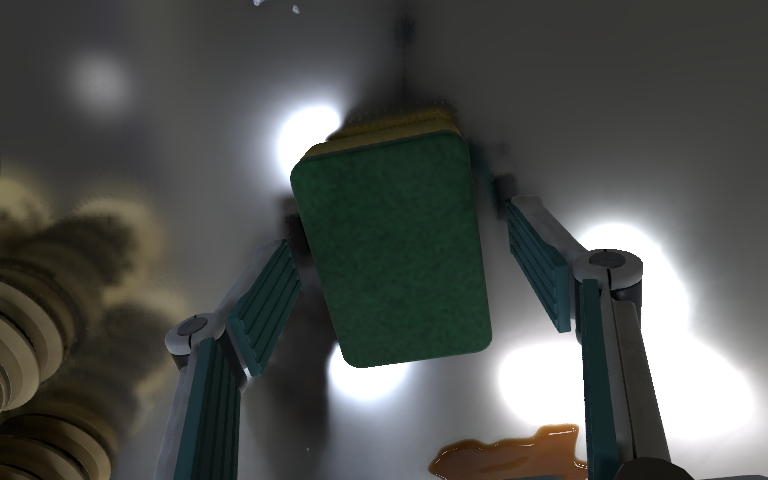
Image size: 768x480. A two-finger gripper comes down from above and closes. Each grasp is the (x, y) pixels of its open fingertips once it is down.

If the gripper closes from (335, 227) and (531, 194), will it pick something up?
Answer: No

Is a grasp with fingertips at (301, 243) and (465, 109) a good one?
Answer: Yes

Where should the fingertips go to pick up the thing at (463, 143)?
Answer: [[303, 255], [499, 222]]

